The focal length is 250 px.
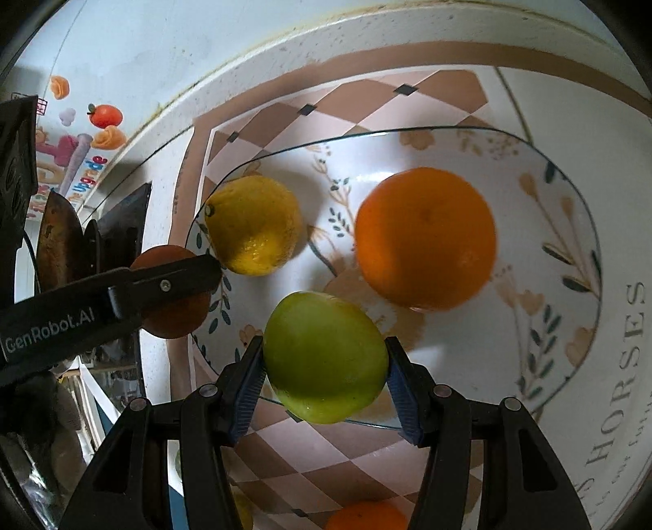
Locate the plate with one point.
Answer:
(579,228)

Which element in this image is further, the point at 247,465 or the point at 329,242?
the point at 247,465

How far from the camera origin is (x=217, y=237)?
0.121m

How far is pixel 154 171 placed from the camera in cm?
28.5

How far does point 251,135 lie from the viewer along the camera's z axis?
201 mm

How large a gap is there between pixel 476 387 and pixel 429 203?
98 mm

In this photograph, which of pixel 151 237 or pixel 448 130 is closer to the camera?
pixel 448 130

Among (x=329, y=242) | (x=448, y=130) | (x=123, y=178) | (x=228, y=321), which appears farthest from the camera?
(x=123, y=178)

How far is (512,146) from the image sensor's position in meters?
0.093

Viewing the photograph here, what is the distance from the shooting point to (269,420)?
0.173 metres

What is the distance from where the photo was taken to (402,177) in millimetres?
93

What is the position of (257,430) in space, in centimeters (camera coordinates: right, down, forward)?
(-5.6, 12.8, 17.8)

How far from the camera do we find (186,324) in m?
0.118

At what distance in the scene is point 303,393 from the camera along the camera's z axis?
3.44 inches

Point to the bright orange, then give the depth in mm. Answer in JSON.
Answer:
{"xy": [426, 239], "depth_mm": 84}

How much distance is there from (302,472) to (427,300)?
173 millimetres

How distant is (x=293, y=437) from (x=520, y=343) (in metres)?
0.167

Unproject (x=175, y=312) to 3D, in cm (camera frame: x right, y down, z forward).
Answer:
(-7.6, 1.8, 11.2)

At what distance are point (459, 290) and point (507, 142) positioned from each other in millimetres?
90

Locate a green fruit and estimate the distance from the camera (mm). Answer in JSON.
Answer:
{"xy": [324, 357], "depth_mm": 87}
